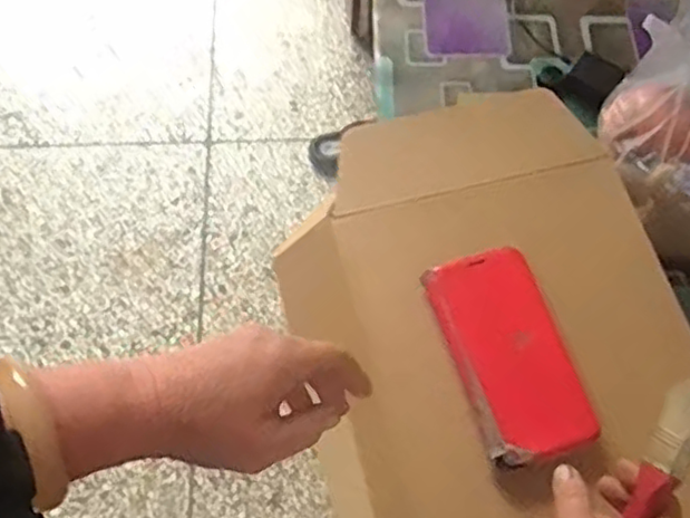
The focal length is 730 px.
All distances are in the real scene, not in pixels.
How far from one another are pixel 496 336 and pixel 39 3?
75.83 inches

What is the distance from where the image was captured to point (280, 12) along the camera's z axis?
1.893 m

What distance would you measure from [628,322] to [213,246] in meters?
1.132

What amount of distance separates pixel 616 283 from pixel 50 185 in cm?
136.8

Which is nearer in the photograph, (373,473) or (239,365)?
(239,365)

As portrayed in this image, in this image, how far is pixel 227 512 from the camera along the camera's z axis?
4.441 feet

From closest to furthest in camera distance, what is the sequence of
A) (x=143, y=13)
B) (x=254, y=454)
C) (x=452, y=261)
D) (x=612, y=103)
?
(x=254, y=454) → (x=452, y=261) → (x=612, y=103) → (x=143, y=13)

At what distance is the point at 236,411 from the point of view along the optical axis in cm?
38.2

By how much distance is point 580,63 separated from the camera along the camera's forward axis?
792 mm

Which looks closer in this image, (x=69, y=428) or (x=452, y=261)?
(x=69, y=428)

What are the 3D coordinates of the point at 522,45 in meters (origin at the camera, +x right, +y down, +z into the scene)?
(0.203, -0.244, 0.837)

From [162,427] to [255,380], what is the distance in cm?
5.4

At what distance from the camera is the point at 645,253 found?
58.9cm

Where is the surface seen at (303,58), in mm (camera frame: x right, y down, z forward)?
(-102, -496, 1823)

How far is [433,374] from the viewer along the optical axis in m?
0.582

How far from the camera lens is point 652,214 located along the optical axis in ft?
2.249

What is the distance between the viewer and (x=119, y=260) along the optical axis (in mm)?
1570

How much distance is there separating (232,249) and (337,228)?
98.5 centimetres

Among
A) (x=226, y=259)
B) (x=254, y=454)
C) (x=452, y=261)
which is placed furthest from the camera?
(x=226, y=259)

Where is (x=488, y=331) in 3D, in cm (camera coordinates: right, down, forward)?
(11.3, 5.7, 57.6)

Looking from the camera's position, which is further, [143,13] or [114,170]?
[143,13]

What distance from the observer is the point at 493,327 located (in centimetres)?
57.6

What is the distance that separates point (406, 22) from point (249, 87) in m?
0.967
